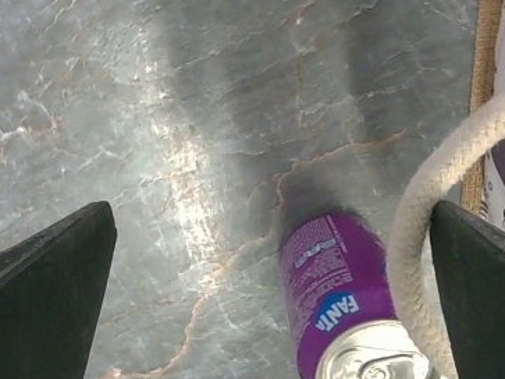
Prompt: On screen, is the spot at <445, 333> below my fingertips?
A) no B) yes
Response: B

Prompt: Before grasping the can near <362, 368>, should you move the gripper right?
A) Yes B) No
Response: A

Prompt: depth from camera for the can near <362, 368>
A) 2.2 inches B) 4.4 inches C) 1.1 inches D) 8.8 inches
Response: D

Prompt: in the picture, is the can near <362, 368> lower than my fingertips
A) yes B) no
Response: A

